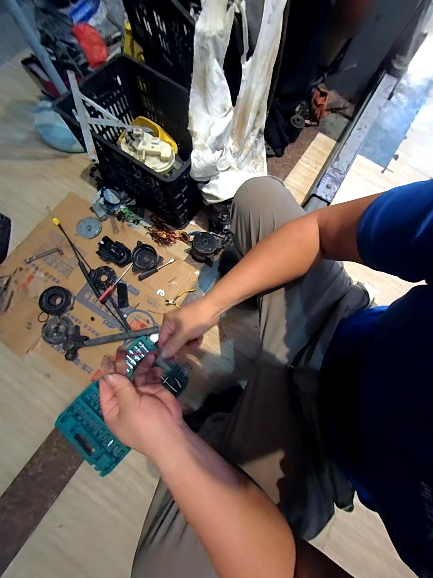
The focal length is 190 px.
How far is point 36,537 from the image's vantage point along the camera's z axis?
60.9 centimetres

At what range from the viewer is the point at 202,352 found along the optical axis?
0.721 meters

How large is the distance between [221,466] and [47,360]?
78.7 centimetres

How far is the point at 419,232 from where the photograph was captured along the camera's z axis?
17.6cm

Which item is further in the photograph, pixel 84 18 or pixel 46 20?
pixel 84 18

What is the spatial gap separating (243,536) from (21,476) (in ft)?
2.945

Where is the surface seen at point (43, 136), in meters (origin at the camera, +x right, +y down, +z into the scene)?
(-0.835, -0.738, 0.897)

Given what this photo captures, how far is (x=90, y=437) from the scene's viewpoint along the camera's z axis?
0.641 meters

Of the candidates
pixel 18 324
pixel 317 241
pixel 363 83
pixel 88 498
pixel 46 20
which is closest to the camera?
pixel 317 241

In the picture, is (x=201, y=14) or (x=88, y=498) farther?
(x=88, y=498)

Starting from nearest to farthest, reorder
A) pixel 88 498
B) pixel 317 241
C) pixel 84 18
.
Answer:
pixel 317 241 < pixel 88 498 < pixel 84 18

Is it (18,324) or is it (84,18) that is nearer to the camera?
(18,324)

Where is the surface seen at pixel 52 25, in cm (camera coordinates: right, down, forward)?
(-72.6, -116.9, 82.3)

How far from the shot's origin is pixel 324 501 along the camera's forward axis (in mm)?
307

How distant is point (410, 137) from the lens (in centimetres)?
110.5

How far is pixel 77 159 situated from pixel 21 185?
0.273m

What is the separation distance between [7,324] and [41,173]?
0.707 m

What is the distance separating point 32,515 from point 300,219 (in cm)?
119.7

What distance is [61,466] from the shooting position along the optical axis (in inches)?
25.35

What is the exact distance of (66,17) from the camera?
87.6cm

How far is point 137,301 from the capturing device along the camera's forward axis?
742mm

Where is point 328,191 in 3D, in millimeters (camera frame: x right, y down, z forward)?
(482, -417, 797)

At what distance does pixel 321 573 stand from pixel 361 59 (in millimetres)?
1814
